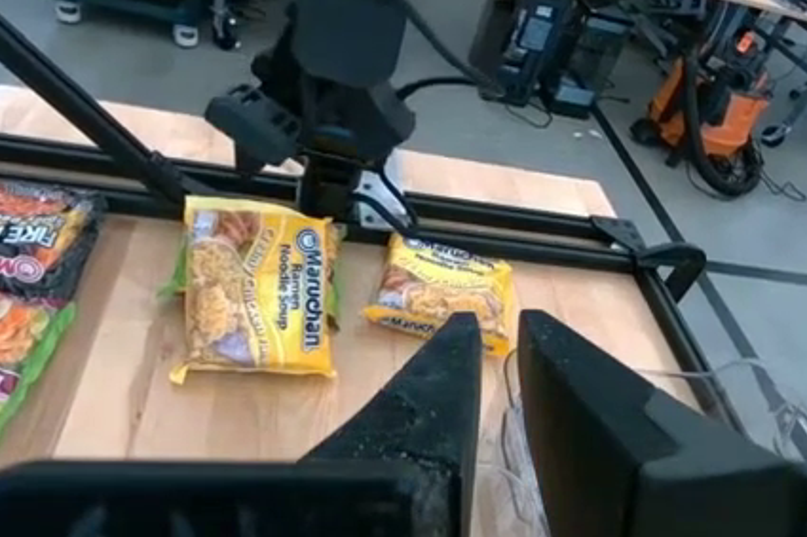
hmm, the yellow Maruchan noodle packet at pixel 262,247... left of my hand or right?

Left

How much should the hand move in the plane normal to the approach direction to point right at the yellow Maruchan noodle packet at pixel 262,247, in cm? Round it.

Left by 15 cm; down by 13 cm

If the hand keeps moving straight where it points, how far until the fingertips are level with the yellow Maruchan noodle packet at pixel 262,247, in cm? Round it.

36 cm

